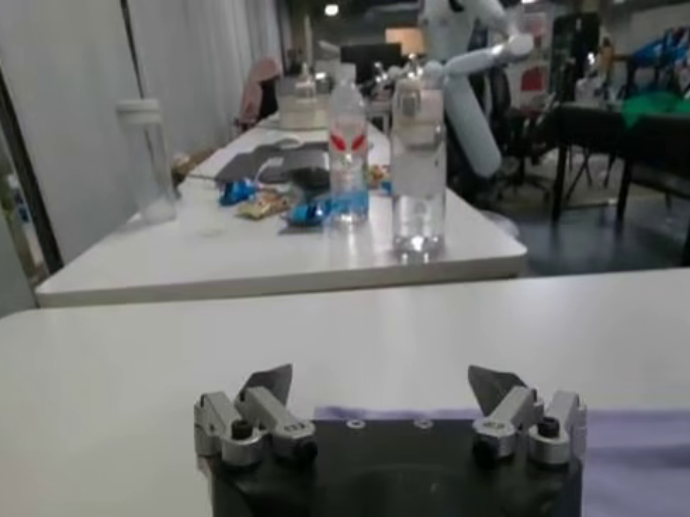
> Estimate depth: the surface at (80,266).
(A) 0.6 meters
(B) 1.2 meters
A
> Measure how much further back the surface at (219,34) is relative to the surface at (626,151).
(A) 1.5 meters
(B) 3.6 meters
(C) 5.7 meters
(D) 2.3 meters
D
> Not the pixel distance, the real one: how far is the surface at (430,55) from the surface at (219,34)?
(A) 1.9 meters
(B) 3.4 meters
B
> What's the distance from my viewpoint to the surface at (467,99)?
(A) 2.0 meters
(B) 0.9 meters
A
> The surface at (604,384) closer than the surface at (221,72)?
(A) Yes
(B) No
A
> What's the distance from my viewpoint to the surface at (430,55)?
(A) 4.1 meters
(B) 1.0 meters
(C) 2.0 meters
C
